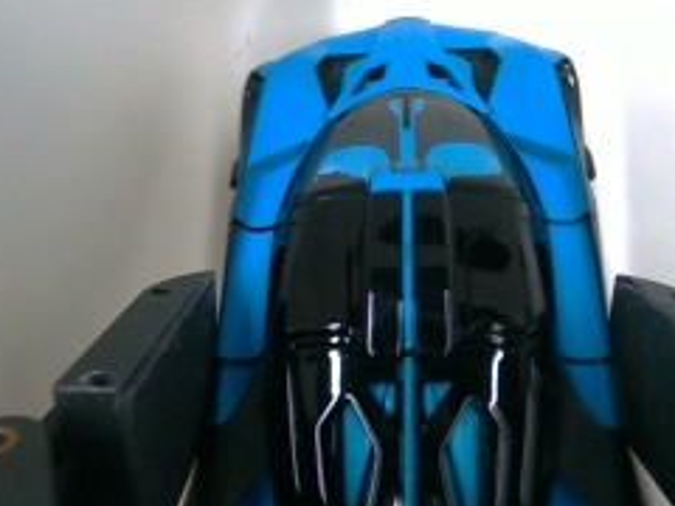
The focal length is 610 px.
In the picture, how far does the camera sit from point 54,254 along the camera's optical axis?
6.87 inches

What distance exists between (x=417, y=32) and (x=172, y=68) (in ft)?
0.27

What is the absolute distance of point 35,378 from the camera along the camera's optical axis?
0.573 feet

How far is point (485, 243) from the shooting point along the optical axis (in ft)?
0.28

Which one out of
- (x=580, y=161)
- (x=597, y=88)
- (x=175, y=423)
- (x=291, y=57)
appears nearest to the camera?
(x=175, y=423)

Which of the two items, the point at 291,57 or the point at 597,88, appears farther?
the point at 597,88

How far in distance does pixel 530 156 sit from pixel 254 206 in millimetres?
45

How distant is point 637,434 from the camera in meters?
0.09

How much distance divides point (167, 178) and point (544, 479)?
0.13 metres

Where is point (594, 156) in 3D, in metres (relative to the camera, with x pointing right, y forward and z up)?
(0.066, 0.155, 0.025)

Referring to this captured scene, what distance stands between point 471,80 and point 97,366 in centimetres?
7.7

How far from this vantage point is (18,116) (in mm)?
177

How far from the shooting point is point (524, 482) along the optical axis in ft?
0.24

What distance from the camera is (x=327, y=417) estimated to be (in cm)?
7.7

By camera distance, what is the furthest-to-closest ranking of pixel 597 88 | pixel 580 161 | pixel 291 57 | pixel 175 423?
pixel 597 88 > pixel 291 57 > pixel 580 161 > pixel 175 423

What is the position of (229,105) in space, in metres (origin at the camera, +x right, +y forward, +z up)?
(-0.029, 0.168, 0.040)

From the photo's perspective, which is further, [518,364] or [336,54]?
[336,54]

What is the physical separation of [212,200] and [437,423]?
11.0cm

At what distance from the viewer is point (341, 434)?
0.08 metres

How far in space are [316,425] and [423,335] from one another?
0.70 inches

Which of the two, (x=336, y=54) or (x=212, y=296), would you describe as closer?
(x=212, y=296)

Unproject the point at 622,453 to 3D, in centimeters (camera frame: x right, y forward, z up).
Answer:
(3.7, 7.8, -2.6)

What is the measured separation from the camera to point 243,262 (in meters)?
0.09
